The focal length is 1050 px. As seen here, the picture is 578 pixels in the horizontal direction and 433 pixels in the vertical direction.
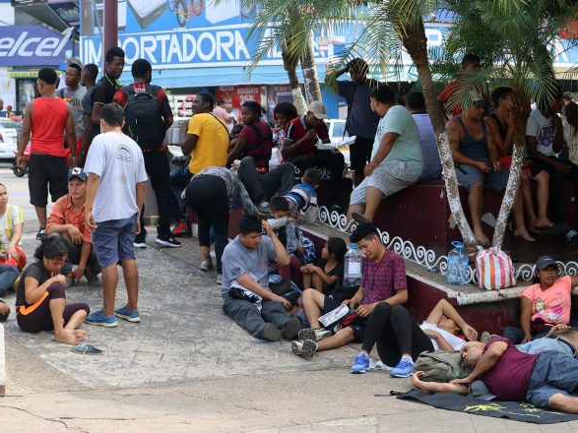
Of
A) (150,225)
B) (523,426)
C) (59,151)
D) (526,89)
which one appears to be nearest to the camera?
(523,426)

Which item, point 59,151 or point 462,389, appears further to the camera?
point 59,151

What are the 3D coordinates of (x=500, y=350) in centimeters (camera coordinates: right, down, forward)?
(153, 97, 757)

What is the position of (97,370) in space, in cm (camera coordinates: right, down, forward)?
(-148, 119, 812)

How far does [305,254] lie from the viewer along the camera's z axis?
10.6 metres

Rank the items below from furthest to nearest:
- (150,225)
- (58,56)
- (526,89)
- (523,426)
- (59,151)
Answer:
(58,56) > (150,225) > (59,151) > (526,89) > (523,426)

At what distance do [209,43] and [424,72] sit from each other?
73.3 ft

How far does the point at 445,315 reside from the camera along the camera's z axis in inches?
357

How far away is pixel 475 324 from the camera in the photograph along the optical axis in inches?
364

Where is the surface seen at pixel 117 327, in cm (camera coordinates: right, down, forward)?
(-149, 96, 913)

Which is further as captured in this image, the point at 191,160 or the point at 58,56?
the point at 58,56

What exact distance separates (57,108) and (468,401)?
5.59 m

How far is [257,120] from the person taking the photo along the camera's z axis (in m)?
11.7

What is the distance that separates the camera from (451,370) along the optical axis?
791cm

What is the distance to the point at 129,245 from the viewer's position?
903 cm

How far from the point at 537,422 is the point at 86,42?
30.3 meters

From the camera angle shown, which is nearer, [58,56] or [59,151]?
[59,151]

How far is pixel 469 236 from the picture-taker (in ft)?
32.1

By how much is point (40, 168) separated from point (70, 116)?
0.62 metres

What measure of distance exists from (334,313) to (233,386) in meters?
1.56

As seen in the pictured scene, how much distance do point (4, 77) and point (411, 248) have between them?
123 ft

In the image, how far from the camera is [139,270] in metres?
10.9

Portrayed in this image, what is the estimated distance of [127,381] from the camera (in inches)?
315
